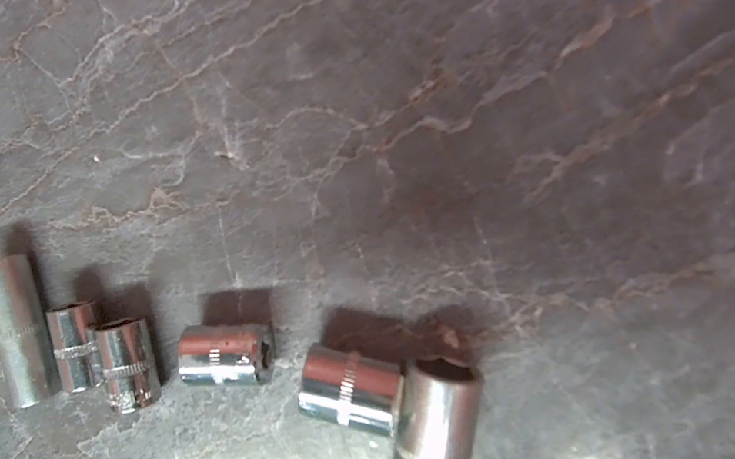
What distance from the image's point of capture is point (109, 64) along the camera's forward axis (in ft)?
0.51

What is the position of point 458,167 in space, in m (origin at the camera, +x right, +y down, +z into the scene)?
(0.023, -0.015, 0.147)

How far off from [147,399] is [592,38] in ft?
0.50

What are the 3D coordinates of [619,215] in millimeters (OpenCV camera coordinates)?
(60, -3, 143)

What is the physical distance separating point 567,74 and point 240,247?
0.317 ft

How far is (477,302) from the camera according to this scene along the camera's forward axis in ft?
0.49

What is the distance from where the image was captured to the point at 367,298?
0.15 m

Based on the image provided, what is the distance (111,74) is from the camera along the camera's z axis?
155mm

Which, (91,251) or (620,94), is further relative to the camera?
(91,251)

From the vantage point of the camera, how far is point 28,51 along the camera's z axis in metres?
0.16

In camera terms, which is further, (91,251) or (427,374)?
(91,251)

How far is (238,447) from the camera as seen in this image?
0.16 m

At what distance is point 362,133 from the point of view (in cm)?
14.9

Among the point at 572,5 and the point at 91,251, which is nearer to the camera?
the point at 572,5

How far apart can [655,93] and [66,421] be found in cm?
20.2

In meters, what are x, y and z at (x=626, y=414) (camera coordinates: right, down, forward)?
(0.066, 0.046, 0.147)

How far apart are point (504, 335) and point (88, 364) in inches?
4.95

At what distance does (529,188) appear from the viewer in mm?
145

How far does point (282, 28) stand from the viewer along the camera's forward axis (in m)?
0.15

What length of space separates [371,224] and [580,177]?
0.05m

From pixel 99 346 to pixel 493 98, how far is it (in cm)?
13.2
